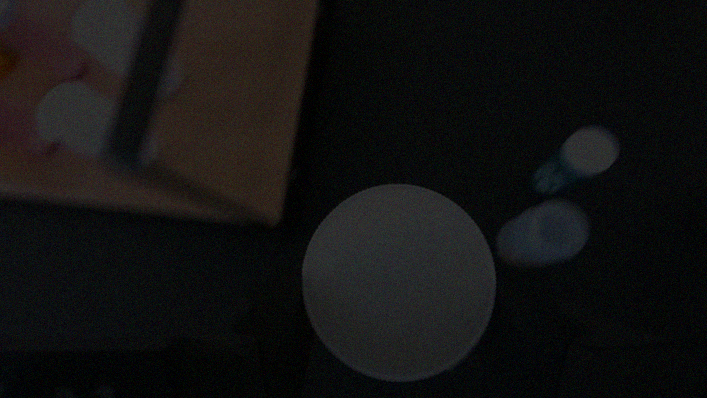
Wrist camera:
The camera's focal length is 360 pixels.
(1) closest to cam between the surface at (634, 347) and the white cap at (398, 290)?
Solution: the surface at (634, 347)
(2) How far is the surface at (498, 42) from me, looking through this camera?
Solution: 303 mm
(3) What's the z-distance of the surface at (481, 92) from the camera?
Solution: 295 mm
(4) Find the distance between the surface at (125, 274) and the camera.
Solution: 285 mm
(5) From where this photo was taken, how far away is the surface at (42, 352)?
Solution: 35 mm
